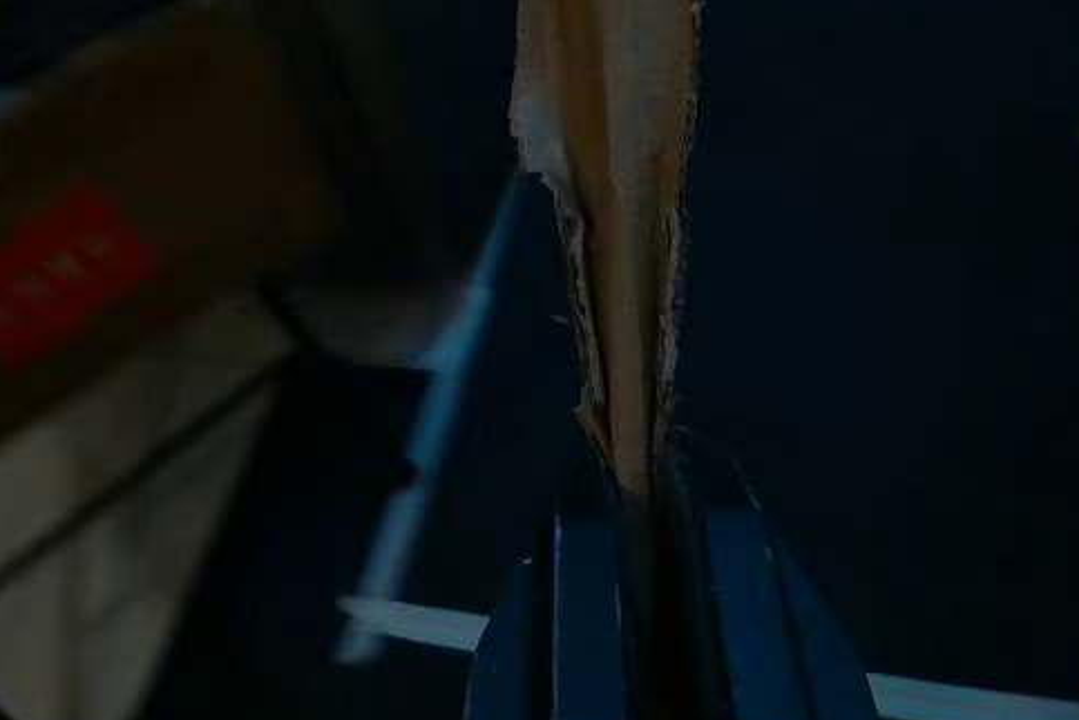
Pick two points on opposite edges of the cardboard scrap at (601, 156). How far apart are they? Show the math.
Real span ≈ 1.8 cm
Edges: (521, 153), (684, 161)
Span in the image = sqrt((684 - 521)^2 + (161 - 153)^2) = 163 px
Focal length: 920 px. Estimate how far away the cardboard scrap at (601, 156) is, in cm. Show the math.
Distance from the camera = focal length * real span / span in the image = 920 * 1.8 / 163 = 10.2 cm
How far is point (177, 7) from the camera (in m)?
0.464
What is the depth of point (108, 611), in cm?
89.1
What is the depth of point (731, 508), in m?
0.085
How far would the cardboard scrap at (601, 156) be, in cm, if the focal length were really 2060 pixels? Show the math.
Distance from the camera = focal length * real span / span in the image = 2060 * 1.8 / 163 = 22.7 cm
